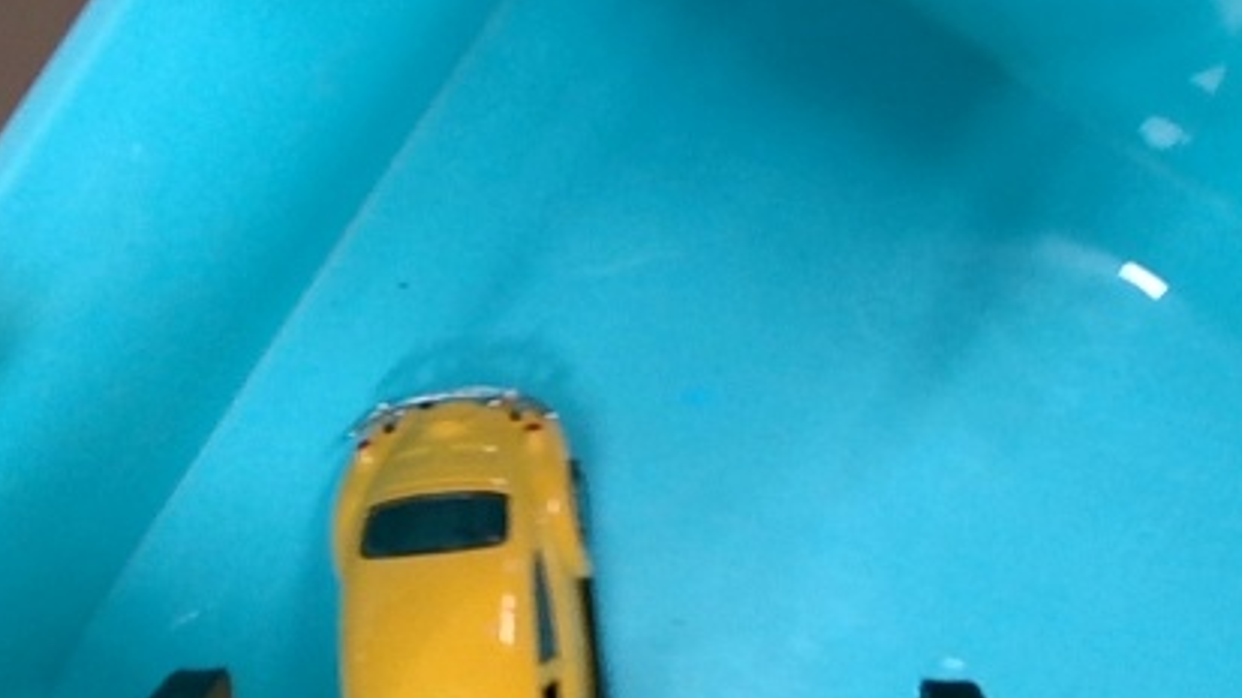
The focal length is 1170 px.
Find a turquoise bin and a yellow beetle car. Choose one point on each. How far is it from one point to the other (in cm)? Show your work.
Turquoise bin: pixel (1026, 194), depth ≈ 22.6 cm
Yellow beetle car: pixel (470, 684), depth ≈ 19.3 cm
Offset in the image plane ≈ 13.3 cm
Depth offset = 22.6 - 19.3 = 3.3 cm
Total distance = √(offset in the image plane² + depth offset²) = √(13.3² + 3.3²) = 13.7 cm
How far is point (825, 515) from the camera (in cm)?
22.4
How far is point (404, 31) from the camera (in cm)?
20.3
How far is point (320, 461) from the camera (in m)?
0.23
